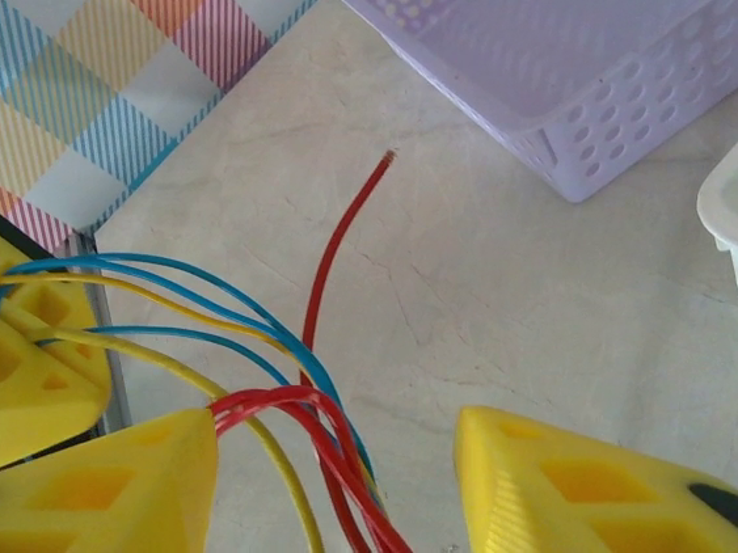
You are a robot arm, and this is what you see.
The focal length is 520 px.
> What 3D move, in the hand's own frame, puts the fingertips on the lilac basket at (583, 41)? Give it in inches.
right by 6.6 inches, then up by 1.6 inches, then forward by 11.5 inches
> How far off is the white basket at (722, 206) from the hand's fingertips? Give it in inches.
approximately 6.1 inches
